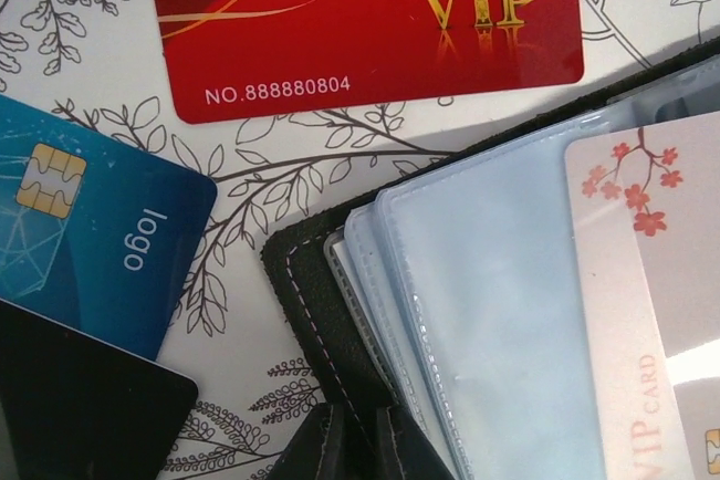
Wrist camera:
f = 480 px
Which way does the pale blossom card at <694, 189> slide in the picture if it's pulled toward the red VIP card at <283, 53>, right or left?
left
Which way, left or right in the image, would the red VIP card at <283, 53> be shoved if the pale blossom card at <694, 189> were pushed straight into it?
left
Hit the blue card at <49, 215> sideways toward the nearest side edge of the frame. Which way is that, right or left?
left
